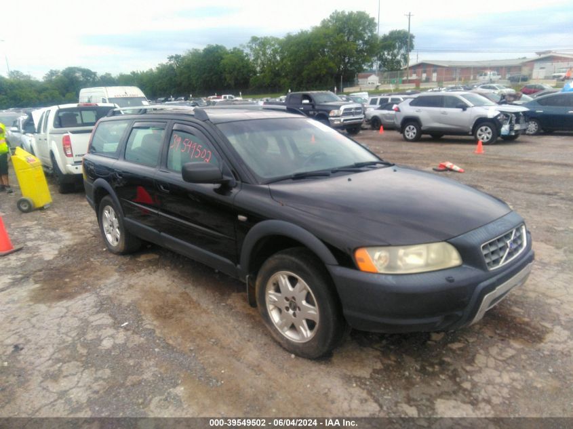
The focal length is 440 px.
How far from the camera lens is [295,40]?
2795 inches

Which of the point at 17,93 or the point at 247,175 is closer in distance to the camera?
the point at 247,175

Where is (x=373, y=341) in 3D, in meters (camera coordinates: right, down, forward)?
(0.67, 0.97, 3.35)

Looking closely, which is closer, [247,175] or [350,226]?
[350,226]

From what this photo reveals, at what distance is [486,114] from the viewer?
45.8 feet

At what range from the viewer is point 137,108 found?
18.3ft

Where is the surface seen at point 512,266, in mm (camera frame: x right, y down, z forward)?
(1535, 349, 2957)

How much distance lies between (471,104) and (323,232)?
1347cm

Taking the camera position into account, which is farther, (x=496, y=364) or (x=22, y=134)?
(x=22, y=134)

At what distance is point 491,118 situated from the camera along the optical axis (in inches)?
547

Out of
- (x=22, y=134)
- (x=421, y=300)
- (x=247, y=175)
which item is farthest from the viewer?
(x=22, y=134)

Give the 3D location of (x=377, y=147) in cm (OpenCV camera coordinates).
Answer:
(318, -235, 1526)

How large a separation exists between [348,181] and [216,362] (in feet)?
5.56

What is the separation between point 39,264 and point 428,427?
4.80m

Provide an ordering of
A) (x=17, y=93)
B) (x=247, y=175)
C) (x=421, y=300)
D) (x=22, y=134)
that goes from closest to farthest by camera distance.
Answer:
1. (x=421, y=300)
2. (x=247, y=175)
3. (x=22, y=134)
4. (x=17, y=93)

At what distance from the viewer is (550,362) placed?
118 inches

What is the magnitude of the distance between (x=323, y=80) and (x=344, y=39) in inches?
297

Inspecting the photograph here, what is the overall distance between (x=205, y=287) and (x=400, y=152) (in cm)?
1068

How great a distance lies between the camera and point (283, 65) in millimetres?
74250

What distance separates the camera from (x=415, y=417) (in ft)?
8.42

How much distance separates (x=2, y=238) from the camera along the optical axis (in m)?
5.68

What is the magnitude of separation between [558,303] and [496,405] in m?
1.61

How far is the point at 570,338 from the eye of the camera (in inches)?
128
